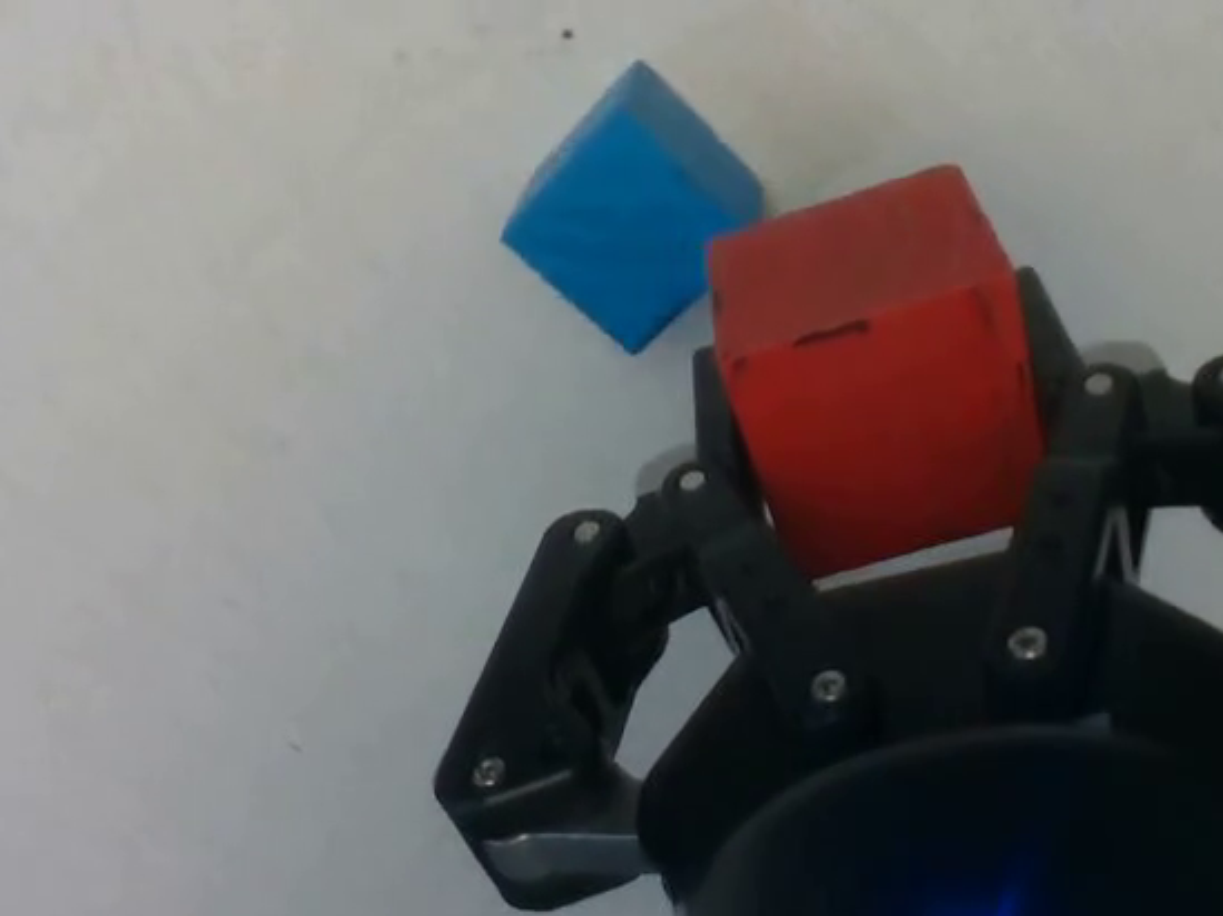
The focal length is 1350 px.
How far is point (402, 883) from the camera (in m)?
0.565
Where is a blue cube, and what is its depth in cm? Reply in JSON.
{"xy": [629, 208], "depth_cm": 35.0}
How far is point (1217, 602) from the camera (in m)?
0.470
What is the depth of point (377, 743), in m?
0.523
